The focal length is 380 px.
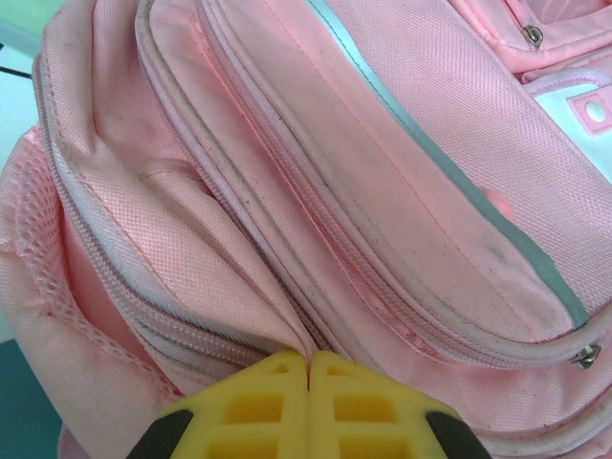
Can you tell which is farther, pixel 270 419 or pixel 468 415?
pixel 468 415

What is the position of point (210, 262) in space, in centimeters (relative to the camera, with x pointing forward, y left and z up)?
(9.0, 2.2, -0.7)

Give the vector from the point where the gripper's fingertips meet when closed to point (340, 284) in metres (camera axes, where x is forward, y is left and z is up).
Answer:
(0.008, -0.008, 0.020)

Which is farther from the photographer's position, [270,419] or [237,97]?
[237,97]

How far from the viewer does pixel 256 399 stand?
0.235 feet

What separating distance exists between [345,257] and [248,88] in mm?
55

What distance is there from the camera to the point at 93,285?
11.1 centimetres

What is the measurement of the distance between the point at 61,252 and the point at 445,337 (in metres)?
0.11

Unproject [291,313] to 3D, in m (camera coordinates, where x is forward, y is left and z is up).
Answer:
(0.094, 0.003, -0.020)

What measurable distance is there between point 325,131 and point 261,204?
0.090 feet

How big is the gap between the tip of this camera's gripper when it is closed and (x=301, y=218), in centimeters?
3.9

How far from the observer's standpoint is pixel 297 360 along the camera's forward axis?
0.272 ft

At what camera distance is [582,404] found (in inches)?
4.34

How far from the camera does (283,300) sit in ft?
0.31

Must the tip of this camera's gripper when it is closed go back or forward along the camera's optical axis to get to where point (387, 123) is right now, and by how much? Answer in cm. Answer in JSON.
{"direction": "forward", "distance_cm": 2.0}

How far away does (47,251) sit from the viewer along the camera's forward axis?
0.11 m

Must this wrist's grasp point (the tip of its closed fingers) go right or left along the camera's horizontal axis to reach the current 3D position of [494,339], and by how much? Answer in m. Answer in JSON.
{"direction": "right", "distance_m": 0.048}

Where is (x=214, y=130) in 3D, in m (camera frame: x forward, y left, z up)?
(0.103, 0.024, 0.028)

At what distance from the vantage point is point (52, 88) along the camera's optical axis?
100 mm

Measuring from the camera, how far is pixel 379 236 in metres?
0.10

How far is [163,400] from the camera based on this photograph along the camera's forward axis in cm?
10.2

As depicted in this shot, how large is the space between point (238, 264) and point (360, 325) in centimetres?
3.5

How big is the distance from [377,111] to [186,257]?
7.0 cm

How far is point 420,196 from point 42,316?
0.362 ft
